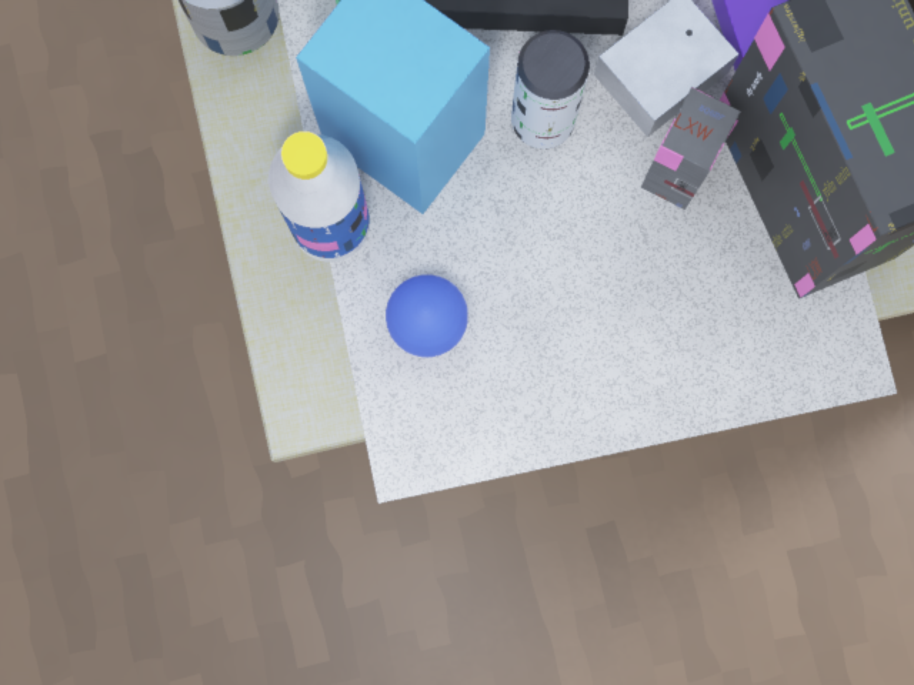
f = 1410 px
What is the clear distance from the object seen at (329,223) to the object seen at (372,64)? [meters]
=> about 0.018 m
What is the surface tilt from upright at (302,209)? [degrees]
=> about 25°
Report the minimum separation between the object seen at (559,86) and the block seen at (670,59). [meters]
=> about 0.030 m
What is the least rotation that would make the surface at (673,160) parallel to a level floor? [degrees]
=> about 89°
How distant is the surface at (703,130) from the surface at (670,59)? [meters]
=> about 0.111 m
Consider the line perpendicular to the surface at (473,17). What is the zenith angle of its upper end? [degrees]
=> about 88°
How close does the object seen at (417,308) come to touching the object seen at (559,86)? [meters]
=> about 0.135 m
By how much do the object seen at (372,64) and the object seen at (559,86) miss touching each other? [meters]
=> about 0.023 m
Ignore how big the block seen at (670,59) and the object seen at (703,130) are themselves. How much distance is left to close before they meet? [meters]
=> about 0.008 m
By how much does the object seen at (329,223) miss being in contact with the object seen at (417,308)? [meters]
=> about 0.049 m
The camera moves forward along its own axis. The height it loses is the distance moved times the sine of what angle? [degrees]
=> about 81°
